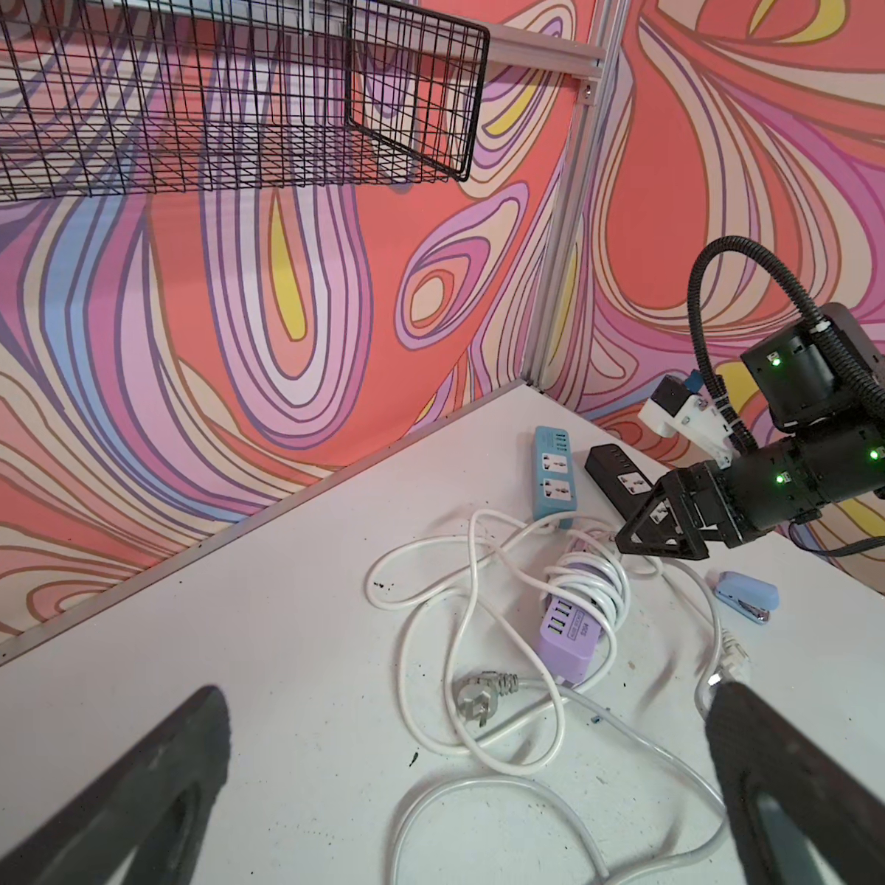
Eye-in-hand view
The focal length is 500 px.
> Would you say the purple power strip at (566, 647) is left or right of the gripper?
right
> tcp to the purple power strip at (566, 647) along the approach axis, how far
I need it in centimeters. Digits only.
24.2
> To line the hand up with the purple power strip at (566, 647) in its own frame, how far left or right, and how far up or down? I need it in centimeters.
right 8.5, down 25.7
